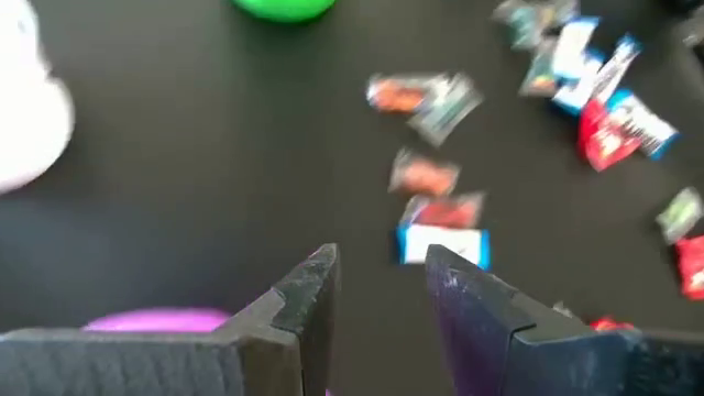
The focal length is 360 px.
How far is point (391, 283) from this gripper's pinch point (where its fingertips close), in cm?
21.6

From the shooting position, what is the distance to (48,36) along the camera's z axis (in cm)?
27.4

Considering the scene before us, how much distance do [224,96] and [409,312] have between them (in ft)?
0.815

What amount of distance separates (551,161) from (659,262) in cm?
17.6

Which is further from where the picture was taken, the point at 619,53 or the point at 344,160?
the point at 619,53

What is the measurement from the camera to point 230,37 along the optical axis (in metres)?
0.312

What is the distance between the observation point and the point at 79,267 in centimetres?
25.6

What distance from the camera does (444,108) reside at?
356mm

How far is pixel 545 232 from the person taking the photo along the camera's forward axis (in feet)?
1.204

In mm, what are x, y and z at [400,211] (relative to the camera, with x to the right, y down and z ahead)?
(43, 10, 329)

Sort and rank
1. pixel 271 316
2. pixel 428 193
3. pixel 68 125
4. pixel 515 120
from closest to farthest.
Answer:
1. pixel 271 316
2. pixel 68 125
3. pixel 428 193
4. pixel 515 120

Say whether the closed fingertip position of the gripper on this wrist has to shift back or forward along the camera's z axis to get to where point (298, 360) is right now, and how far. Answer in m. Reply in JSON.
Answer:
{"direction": "back", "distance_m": 0.053}

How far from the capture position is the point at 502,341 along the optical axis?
0.064m

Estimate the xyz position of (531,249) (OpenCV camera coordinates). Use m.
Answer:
(0.180, 0.049, 0.360)

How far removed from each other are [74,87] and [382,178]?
0.849 ft

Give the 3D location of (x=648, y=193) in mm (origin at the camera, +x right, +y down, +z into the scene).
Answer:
(344, -9, 412)

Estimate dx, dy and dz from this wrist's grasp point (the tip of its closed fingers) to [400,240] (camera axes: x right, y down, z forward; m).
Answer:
(0.032, 0.016, 0.212)

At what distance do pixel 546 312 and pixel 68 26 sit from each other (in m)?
0.373

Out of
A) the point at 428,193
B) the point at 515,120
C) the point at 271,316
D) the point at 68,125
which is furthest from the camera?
the point at 515,120

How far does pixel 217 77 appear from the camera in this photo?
30.4 cm

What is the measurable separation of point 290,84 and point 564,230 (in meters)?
0.315

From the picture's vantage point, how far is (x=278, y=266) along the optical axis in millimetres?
294

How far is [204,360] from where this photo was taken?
34 millimetres

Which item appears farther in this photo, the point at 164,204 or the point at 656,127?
the point at 656,127

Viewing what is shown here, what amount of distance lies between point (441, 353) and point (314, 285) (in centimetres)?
28.5

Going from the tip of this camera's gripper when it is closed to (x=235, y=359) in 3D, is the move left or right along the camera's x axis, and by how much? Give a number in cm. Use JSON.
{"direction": "left", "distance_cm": 2.2}

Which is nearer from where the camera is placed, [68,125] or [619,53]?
[68,125]
